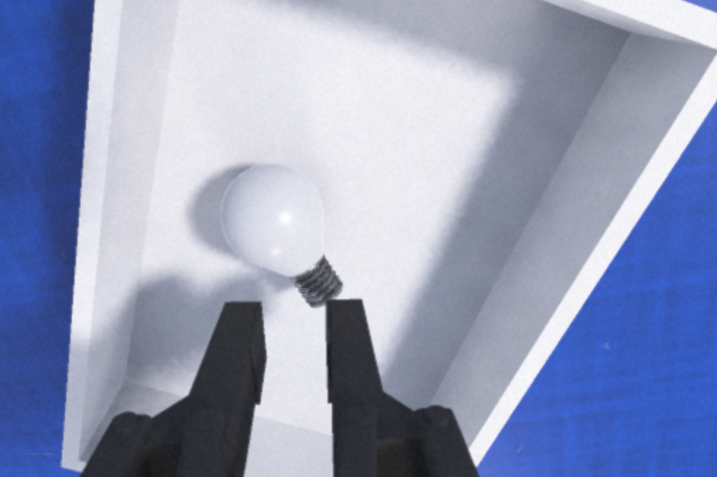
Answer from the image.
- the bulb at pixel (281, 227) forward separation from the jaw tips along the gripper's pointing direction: 1.5 cm
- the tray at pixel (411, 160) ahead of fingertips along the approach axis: 4.3 cm
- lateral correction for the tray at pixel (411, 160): right
